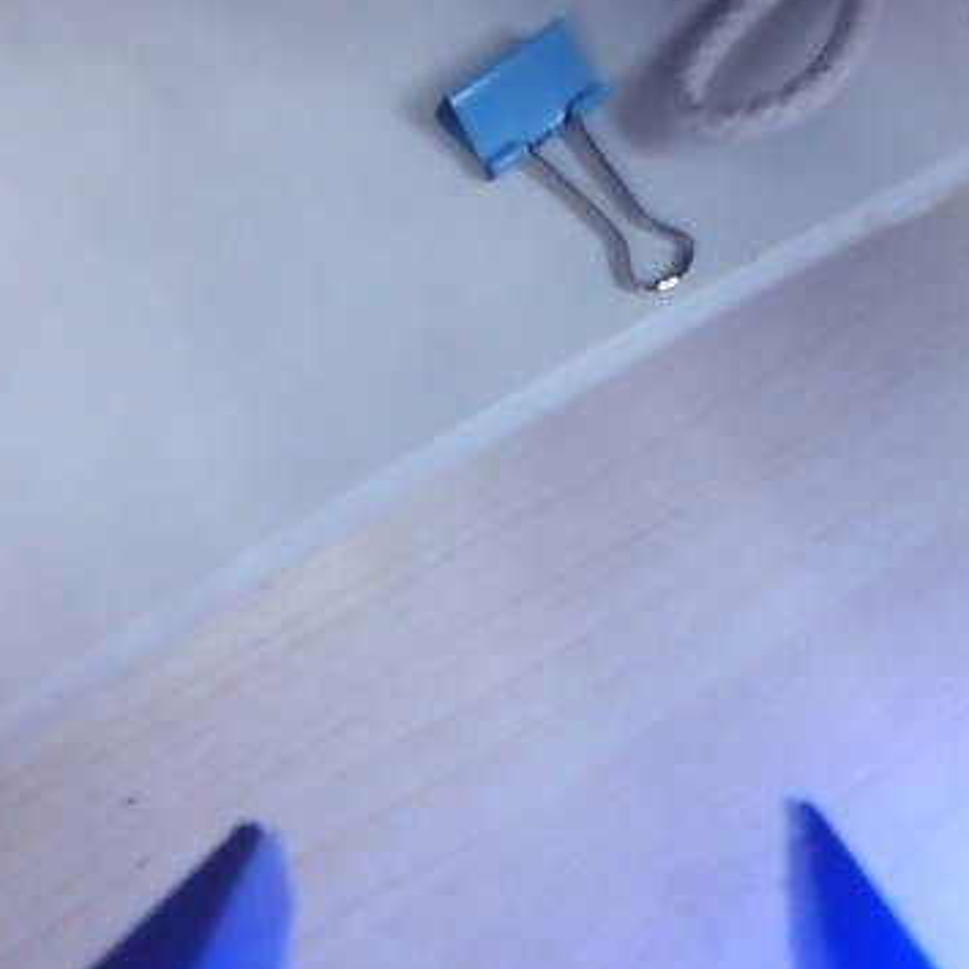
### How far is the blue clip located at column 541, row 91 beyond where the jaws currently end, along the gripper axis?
~14.0 centimetres

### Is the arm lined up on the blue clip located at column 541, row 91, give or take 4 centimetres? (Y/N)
Y

